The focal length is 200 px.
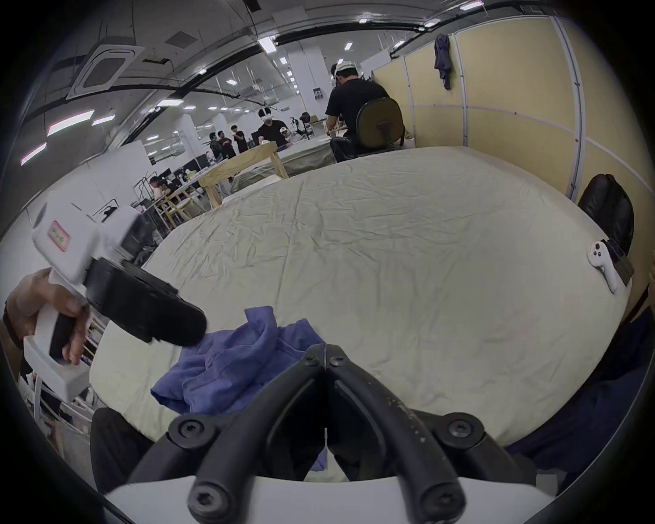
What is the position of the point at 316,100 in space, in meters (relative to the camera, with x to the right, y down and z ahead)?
(-0.331, -4.916, 4.600)

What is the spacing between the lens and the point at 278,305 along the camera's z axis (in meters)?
0.339

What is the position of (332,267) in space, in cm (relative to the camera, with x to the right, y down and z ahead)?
(1.0, 1.1, 37.1)

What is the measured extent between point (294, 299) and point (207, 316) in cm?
21.4

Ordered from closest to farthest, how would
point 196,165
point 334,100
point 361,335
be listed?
point 361,335
point 334,100
point 196,165

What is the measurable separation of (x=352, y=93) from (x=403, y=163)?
2.976 feet

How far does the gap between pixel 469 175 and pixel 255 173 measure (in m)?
1.855

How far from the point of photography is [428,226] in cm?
37.9

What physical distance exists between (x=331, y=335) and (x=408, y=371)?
118 millimetres

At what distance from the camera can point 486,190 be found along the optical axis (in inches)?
16.74

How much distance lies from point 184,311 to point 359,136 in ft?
4.873

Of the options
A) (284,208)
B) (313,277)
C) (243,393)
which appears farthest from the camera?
(284,208)

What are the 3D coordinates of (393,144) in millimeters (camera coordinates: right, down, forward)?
(515, -918, 1284)

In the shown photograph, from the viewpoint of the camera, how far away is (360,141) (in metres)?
1.262

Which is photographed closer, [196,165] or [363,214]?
[363,214]

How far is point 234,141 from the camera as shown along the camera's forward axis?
4971 millimetres

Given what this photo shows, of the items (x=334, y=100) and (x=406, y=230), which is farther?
(x=334, y=100)

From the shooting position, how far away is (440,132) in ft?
4.591

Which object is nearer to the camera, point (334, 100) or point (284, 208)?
point (284, 208)

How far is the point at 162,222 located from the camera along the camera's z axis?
2.848 metres

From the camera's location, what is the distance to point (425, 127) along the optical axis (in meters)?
1.608

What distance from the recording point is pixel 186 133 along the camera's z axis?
199.21 inches

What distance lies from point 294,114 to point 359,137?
587.2 centimetres
